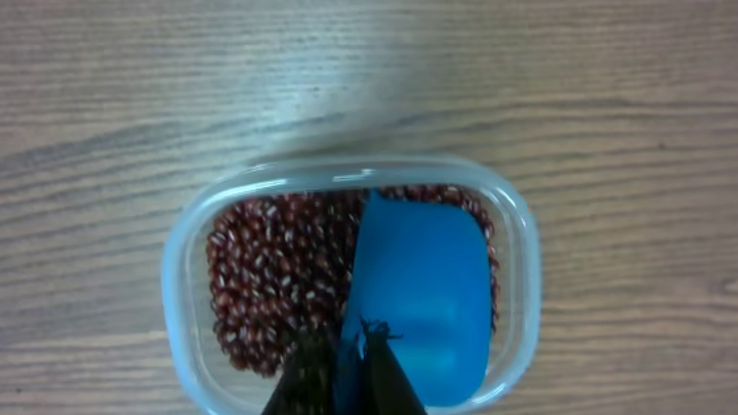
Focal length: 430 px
Query: Estimate how far from the lens the point at column 388, row 199 is. In centimetres, please.
Result: About 18.6cm.
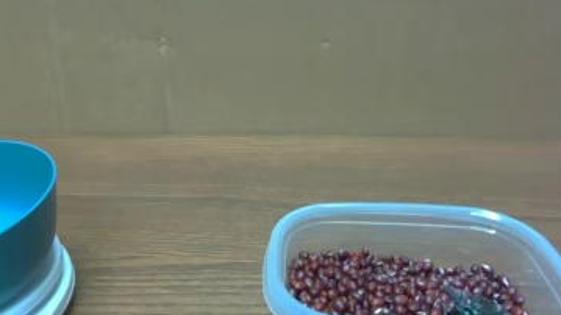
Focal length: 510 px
Query: Estimate how far from the lens the point at column 232, row 300 is. In centimetres, please.
Result: About 36.9cm.
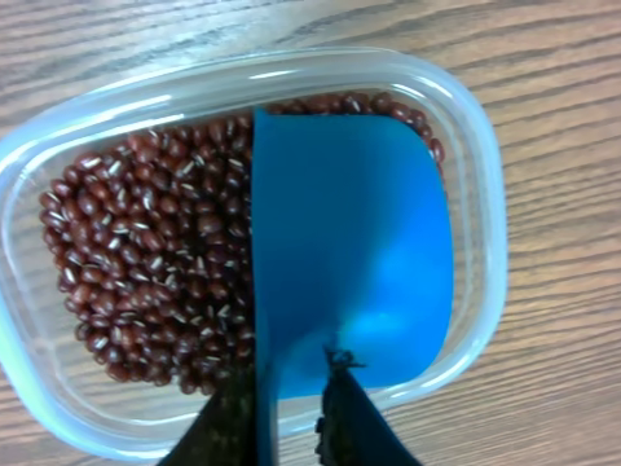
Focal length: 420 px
Query: Estimate how far from the lens the red-brown beans near column 149, row 260 is. In centimetres, please.
Result: About 13.4cm.
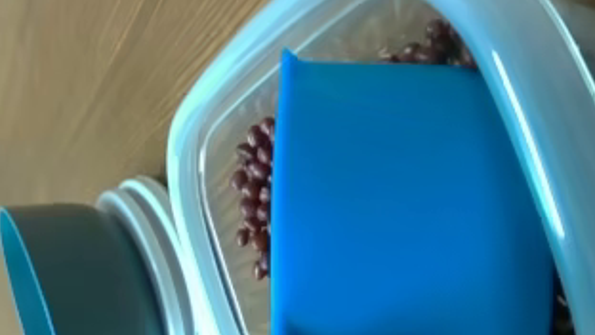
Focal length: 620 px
Query: Estimate how far from the lens the scoop near column 403, row 252 is. In centimetres, please.
Result: About 10.2cm.
